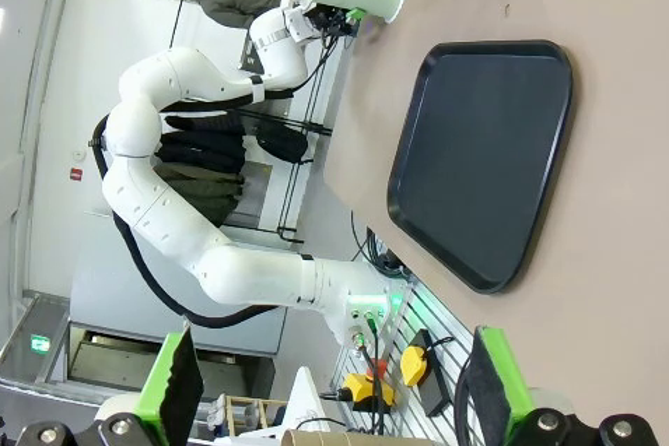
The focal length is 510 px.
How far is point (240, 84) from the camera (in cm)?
105.2
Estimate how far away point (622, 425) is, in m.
0.089
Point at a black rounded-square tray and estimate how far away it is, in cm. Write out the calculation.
Position in the image: (487, 162)
Edge pixels: (447, 267), (510, 40)
Size in the image = sqrt((510 - 447)^2 + (267 - 40)^2) = 236 px
True size ≈ 26.5 cm
Depth = focal length * true size / size in the image = 510 * 26.5 / 236 = 57.3 cm
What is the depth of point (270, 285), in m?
0.942
